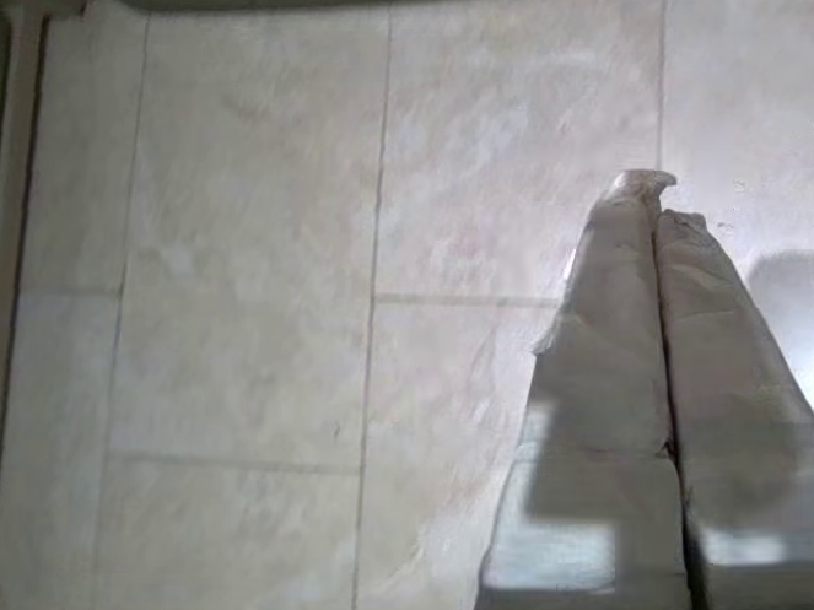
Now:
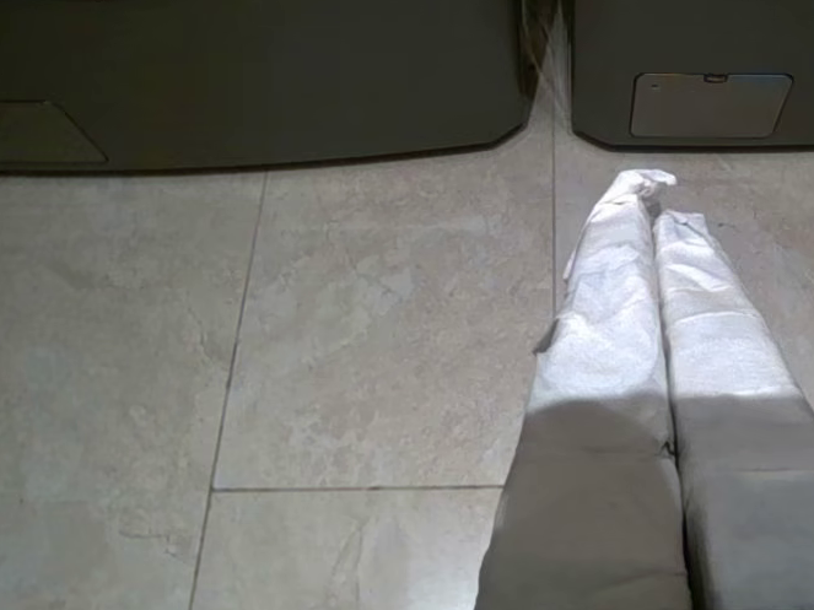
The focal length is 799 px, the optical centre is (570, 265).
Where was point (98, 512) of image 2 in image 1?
[290, 311]
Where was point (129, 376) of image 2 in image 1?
[298, 199]
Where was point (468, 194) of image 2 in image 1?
[579, 25]
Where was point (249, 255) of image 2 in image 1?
[384, 89]
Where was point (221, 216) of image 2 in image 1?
[356, 50]
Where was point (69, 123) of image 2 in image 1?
out of view
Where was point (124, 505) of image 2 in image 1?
[308, 306]
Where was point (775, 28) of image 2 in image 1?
out of view
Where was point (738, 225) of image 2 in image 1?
out of view
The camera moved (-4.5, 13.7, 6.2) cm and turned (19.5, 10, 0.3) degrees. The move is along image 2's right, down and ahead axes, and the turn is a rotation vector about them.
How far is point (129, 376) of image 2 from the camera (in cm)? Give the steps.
Match in image 1: (298, 199)
Lens distortion: small
Without the rotation = (298, 199) rotated by (-19.5, -10, -0.3) degrees = (118, 485)
Shift in y = 485 - 376 = 109 px
Pixels from centre = 485 - 265 = 220 px
Depth = (focal length * move down - pixels from centre * move ahead) / shift = (799 * 13.7 - 220 * 6.2) / 109 = (10946.3 - 1364) / 109 = 9582.3 / 109 = 87.9 cm
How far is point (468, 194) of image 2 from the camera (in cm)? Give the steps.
Match in image 1: (579, 25)
Lens distortion: small
Without the rotation = (579, 25) rotated by (-19.5, -10, -0.3) degrees = (439, 304)
Shift in y = 304 - 194 = 110 px
Pixels from centre = 304 - 265 = 39 px
Depth = (focal length * move down - pixels from centre * move ahead) / shift = (799 * 13.7 - 39 * 6.2) / 110 = (10946.3 - 241.8) / 110 = 10704.5 / 110 = 97.3 cm
